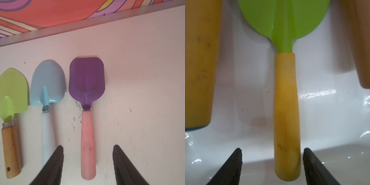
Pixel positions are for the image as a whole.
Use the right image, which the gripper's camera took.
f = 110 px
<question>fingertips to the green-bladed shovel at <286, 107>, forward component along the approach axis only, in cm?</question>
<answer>Around 0.8cm.</answer>
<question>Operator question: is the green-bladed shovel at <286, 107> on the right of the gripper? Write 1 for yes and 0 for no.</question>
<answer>1</answer>
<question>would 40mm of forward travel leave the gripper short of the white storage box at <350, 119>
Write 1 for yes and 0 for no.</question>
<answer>0</answer>
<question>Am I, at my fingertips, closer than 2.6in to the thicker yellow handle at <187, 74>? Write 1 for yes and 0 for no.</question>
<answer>0</answer>
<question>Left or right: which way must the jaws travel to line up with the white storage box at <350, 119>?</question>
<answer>Right.</answer>
